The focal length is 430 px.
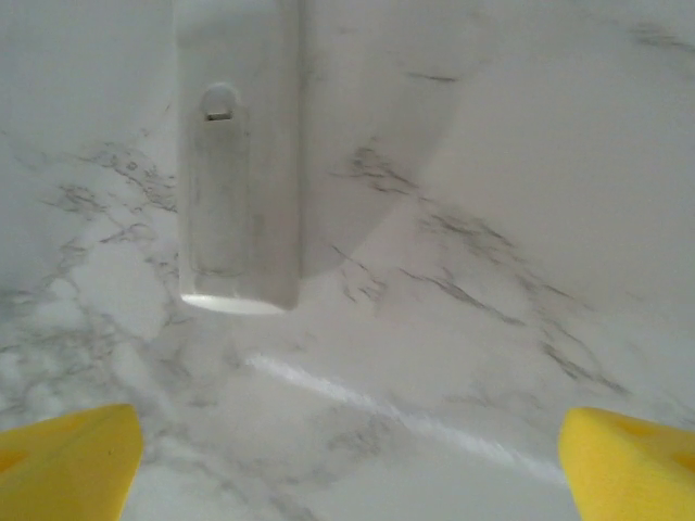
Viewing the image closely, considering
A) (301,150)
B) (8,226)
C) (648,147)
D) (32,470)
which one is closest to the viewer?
(32,470)

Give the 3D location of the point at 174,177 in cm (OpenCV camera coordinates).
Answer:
(-7.7, -3.9, 18.9)

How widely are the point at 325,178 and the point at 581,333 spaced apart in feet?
0.352

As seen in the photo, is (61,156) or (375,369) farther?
(61,156)

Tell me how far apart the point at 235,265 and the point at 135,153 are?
0.086 meters

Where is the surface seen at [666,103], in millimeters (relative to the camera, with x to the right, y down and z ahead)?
(98, -49, 130)

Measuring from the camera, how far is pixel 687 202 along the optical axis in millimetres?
131

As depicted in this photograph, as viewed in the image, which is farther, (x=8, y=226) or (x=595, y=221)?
(x=8, y=226)

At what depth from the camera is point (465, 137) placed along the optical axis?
0.489 feet

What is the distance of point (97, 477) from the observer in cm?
8.0

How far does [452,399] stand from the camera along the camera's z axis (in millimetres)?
160

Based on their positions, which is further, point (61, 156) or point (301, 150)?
point (61, 156)

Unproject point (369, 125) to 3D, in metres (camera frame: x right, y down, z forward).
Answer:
(0.008, -0.052, 0.159)

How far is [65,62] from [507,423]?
9.89 inches

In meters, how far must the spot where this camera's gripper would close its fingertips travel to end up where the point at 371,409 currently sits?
0.082

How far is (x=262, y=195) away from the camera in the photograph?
0.500 ft

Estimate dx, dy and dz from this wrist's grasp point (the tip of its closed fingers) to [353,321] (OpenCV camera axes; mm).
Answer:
(2, -13, 77)

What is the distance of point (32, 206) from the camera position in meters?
0.219

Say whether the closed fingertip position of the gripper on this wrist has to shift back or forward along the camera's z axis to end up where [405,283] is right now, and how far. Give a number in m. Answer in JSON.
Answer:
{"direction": "forward", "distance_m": 0.068}

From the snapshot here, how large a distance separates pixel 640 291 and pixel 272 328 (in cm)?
13.6

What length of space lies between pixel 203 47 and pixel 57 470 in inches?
5.61

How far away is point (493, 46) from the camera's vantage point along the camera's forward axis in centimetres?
14.3

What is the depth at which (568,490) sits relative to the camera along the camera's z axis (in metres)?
0.151

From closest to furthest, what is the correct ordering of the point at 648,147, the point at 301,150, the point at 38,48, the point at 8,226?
the point at 648,147 < the point at 301,150 < the point at 38,48 < the point at 8,226

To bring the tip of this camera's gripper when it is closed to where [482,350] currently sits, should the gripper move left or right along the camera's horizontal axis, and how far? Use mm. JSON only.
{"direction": "right", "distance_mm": 49}

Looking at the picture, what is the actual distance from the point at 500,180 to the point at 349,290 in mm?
69

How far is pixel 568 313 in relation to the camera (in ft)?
0.474
